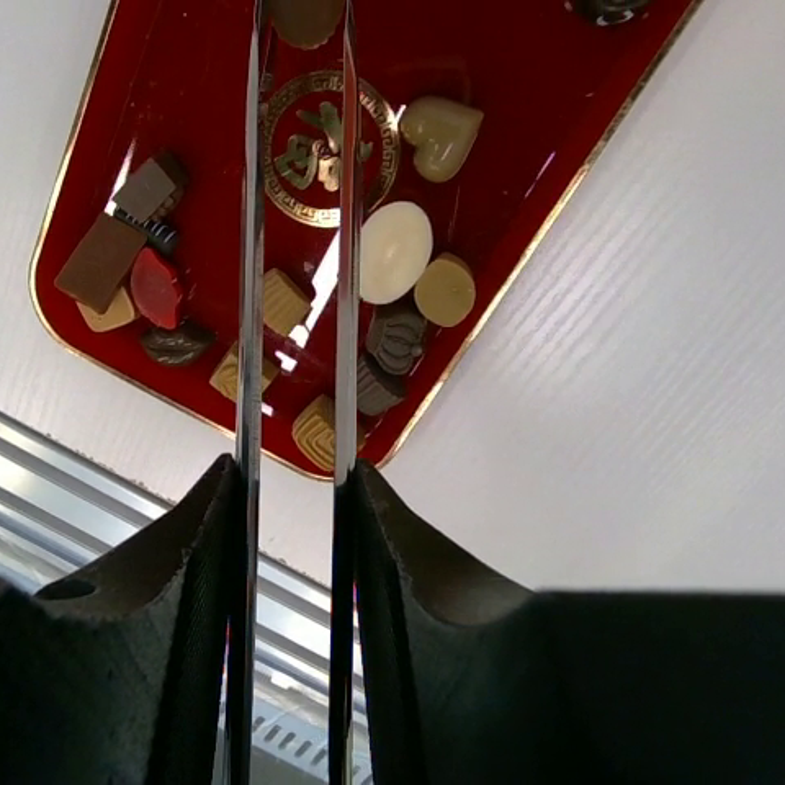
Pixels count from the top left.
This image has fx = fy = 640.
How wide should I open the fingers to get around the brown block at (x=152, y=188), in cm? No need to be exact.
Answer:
roughly 2 cm
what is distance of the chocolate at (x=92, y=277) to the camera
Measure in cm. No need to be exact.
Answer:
Close to 25 cm.
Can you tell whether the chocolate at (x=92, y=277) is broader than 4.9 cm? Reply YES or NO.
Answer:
NO
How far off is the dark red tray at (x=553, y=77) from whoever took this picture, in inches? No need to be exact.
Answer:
Its depth is about 8 in.
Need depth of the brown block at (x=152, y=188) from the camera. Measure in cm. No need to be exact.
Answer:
That's 24 cm.
